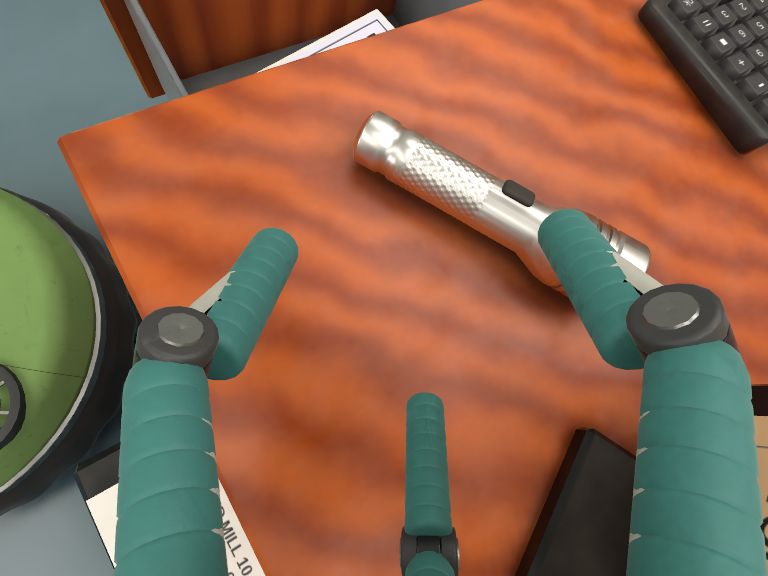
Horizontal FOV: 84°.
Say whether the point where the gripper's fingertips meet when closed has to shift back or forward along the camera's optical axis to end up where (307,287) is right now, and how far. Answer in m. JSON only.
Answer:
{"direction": "forward", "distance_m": 0.095}

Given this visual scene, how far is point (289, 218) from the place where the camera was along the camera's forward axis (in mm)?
232

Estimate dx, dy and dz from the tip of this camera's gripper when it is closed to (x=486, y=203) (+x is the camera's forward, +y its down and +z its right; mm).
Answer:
(92, -53, 43)

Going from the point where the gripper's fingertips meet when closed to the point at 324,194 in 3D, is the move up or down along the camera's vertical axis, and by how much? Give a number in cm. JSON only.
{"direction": "up", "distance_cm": 6.1}

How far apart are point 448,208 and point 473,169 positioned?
0.078 ft

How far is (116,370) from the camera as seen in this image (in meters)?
0.722

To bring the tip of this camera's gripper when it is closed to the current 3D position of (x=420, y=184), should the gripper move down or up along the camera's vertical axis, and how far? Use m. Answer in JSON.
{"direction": "up", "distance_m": 0.064}

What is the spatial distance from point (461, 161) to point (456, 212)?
0.087 feet

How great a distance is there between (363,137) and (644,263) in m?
0.156

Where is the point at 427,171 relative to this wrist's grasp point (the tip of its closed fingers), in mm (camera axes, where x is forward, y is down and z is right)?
(93, -70, 12)

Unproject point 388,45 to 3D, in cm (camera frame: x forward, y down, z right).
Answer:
(27.4, -15.6, 0.3)

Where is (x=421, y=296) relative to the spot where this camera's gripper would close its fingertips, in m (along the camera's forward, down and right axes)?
(0.105, -0.004, 0.010)

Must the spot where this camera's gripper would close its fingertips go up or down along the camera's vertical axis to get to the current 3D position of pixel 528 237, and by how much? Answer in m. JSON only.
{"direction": "up", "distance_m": 0.035}

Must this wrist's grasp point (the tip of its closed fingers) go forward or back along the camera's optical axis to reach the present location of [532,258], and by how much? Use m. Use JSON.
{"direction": "forward", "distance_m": 0.097}

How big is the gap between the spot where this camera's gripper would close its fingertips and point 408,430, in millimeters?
45

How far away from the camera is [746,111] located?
0.962 feet

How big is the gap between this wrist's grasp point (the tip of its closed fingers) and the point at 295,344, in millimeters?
104

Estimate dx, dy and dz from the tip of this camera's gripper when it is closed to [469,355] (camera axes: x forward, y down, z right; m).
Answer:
(0.102, 0.028, 0.036)

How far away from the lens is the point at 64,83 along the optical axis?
951mm

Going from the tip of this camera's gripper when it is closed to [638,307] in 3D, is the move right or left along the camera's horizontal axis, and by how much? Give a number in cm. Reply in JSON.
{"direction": "right", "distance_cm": 3.4}
